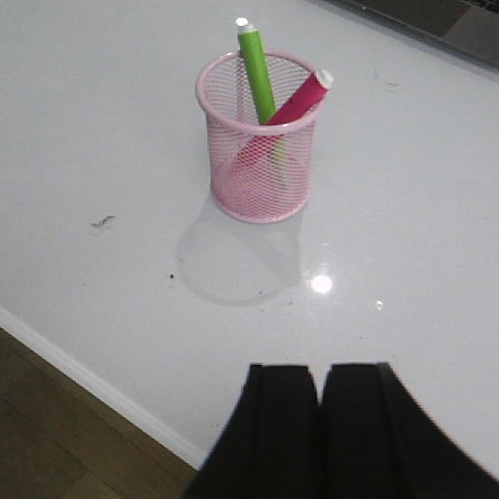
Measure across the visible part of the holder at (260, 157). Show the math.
True size ~ 7.6 cm
Edges: (207, 126), (312, 146)
Size in pixels = sqrt((312 - 207)**2 + (146 - 126)**2) = 107 px
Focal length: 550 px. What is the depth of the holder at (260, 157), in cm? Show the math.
Distance = focal length * true size / size in pixels = 550 * 7.6 / 107 = 39.1 cm
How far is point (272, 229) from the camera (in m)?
0.437
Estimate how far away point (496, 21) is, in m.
0.627
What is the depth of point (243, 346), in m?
0.375
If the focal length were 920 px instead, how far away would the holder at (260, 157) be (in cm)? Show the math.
Distance = focal length * true size / size in pixels = 920 * 7.6 / 107 = 65.3 cm
